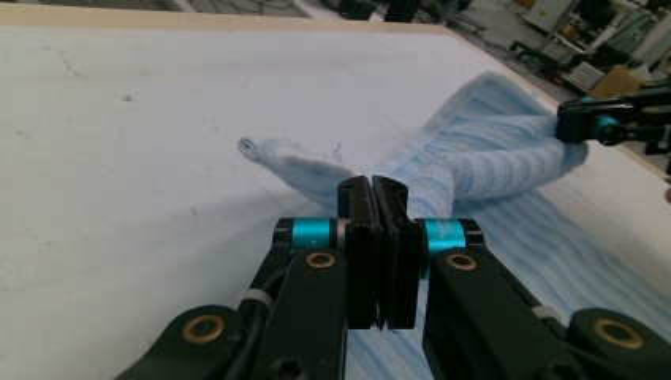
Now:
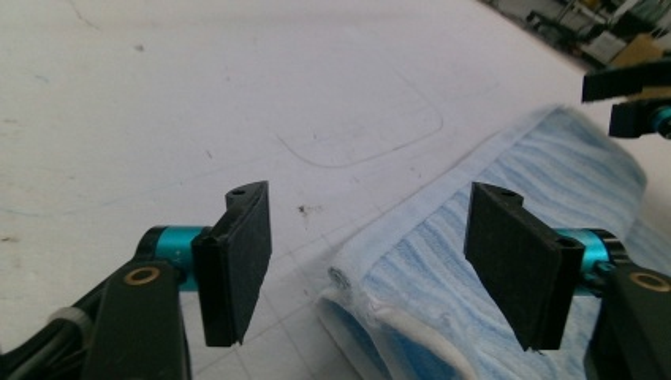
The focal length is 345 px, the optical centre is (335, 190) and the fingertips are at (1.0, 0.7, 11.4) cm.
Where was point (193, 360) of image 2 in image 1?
out of view
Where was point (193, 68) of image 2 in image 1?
[181, 119]
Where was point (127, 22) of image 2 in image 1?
[116, 72]
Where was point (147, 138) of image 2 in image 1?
[131, 196]
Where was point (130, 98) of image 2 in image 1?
[115, 153]
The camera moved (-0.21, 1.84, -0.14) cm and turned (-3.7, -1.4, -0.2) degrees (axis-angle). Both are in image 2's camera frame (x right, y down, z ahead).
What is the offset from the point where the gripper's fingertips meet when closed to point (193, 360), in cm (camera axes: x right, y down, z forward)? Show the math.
Same point in image 1: out of view, so can't triangulate
Estimated depth ≈ 12.0 cm
Right of the camera = (x − centre x) × depth / focal length = (193 − 335) × 12.0 / 345 = -4.9 cm
Down from the camera = (y − centre y) × depth / focal length = (360 − 190) × 12.0 / 345 = 5.9 cm
From the fingertips = (right, down, depth) − fingertips = (-4.9, 5.9, 12.0) − (1.0, 0.7, 11.4) = (-5.9, 5.2, 0.6) cm
Between the fingers? no
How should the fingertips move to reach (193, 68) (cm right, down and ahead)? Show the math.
Same point in image 1: (181, 119)
Lens distortion: small
Corrected for the turn = (181, 119) rotated by (3.7, 1.4, 0.2) degrees = (189, 96)
Disparity in y = 96 − 68 = 28 px
Pixels from centre = 96 − 190 = -94 px
Depth = (focal length × move down − pixels from centre × move ahead) / disparity = (345 × 1.84 − (-94) × (-0.14)) / 28 = (634.8 − 13.16) / 28 = 621.64 / 28 = 22.2 cm
Right of the camera = (x − centre x) × depth / focal length = (193 − 335) × 22.2 / 345 = -9.1 cm
Down from the camera = (y − centre y) × depth / focal length = (68 − 190) × 22.2 / 345 = -7.9 cm
From the fingertips = (right, down, depth) − fingertips = (-9.1, -7.9, 22.2) − (1.0, 0.7, 11.4) = (-10.1, -8.6, 10.8) cm
Between the fingers? no
